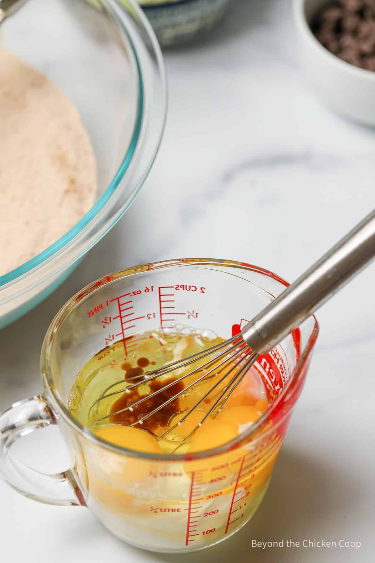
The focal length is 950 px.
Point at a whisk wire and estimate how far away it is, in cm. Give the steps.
Position in the image: (169, 385)
Endpoints: (94, 423), (242, 352)
Size in pixels = sqrt((242 - 94)**2 + (423 - 352)**2) = 164 px
Physical size ~ 7.5 cm
Depth = focal length * physical size / size in pixels = 950 * 7.5 / 164 = 43.4 cm
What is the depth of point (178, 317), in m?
0.482
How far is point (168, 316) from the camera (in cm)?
48.1
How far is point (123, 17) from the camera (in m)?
0.574
